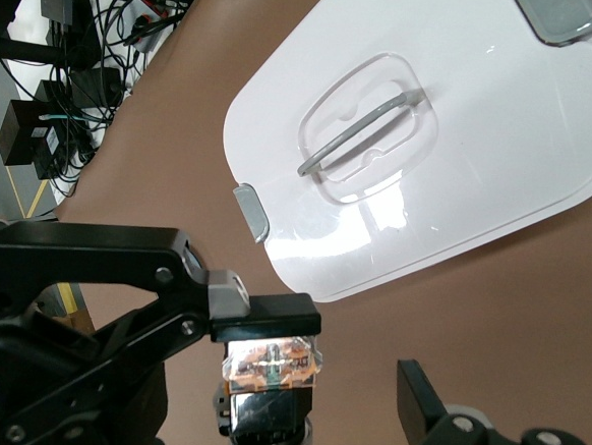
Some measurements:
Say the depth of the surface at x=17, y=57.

Depth: 890 mm.

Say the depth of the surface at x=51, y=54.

Depth: 924 mm.

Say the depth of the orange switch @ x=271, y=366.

Depth: 199 mm.

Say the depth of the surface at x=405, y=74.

Depth: 296 mm.

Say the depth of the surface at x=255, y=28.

Depth: 580 mm.

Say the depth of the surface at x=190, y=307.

Depth: 193 mm.

